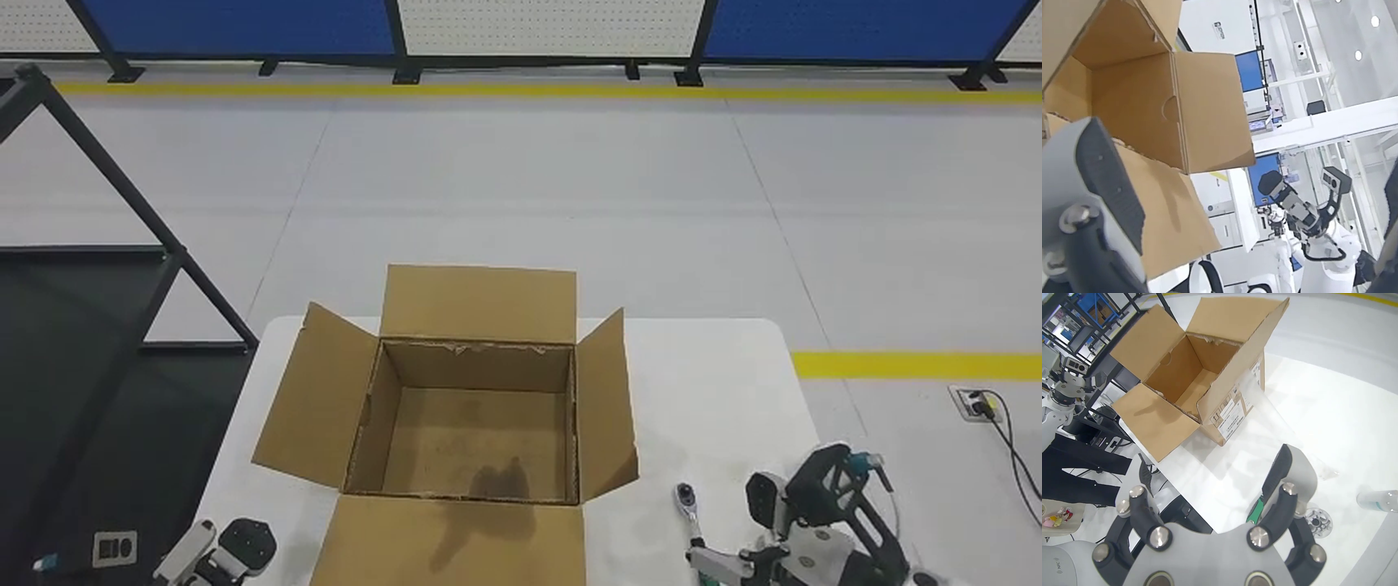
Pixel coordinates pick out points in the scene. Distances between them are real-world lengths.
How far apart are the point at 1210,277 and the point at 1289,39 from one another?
18.849 ft

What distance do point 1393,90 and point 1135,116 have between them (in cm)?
590.2

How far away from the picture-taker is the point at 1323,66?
6.582 m

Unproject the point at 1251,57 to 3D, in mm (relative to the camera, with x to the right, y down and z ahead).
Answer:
(439, -1257, 4124)

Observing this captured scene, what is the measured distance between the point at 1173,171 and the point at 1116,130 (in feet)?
0.606

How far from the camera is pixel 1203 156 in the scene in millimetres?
504

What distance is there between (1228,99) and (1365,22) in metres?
6.237

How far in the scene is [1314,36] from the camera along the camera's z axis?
6547mm

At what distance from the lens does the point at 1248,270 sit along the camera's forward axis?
2790 millimetres

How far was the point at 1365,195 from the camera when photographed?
651.8cm

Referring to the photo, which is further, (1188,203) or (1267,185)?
(1267,185)

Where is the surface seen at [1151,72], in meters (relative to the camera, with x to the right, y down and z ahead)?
(-0.122, -0.134, 0.540)

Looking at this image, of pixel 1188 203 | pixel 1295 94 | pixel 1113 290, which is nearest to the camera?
pixel 1113 290

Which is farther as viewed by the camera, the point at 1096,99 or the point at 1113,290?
the point at 1096,99

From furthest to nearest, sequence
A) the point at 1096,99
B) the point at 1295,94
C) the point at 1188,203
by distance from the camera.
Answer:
1. the point at 1295,94
2. the point at 1096,99
3. the point at 1188,203

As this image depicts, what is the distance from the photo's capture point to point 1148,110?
529mm

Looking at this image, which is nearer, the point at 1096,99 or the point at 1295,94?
the point at 1096,99

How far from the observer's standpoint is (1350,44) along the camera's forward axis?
20.233 feet

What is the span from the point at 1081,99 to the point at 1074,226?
1.617 feet

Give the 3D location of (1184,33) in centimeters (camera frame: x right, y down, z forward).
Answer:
(-43.0, -139.6, 362.6)

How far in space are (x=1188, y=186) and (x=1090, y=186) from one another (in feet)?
1.158

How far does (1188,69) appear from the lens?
537 mm

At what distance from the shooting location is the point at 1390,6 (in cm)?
491.1
